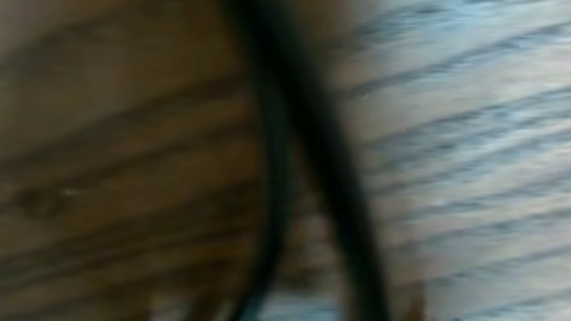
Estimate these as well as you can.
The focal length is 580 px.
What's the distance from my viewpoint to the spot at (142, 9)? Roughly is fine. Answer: 9 cm.
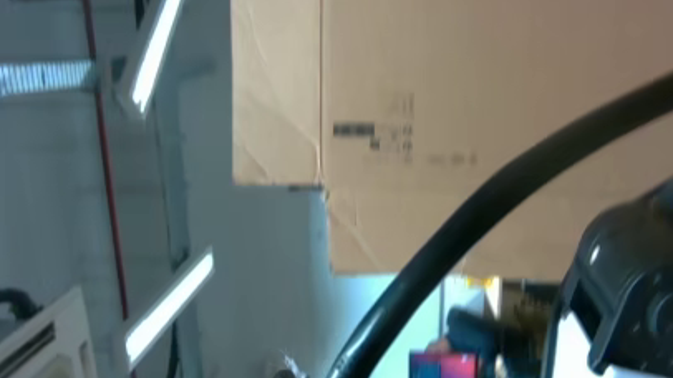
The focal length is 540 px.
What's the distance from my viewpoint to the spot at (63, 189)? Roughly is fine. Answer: 282 cm.
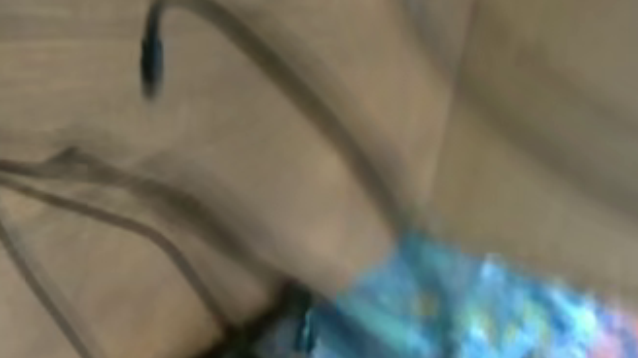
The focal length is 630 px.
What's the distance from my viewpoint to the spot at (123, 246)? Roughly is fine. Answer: 41 cm.
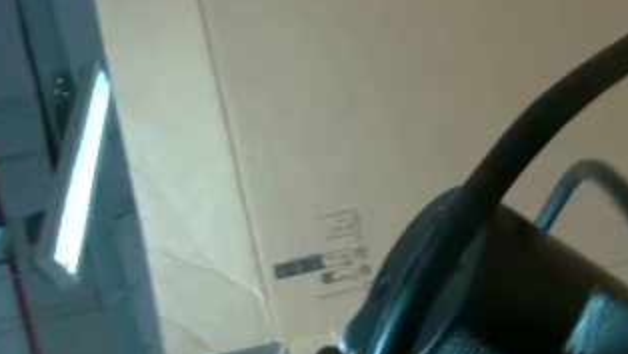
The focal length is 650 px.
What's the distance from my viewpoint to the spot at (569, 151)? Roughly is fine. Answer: 82 cm.
